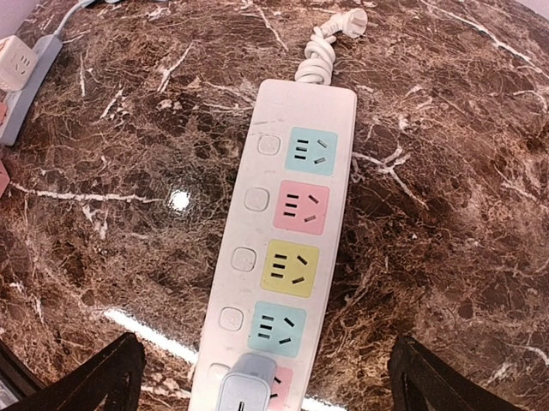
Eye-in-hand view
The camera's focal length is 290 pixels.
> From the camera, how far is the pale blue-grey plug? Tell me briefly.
I'd estimate 5.4 inches.
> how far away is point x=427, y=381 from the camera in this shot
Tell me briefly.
I'd estimate 2.6 inches.
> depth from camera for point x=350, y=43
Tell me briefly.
Depth: 10.2 inches.
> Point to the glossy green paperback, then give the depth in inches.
I don't see any glossy green paperback in this image.
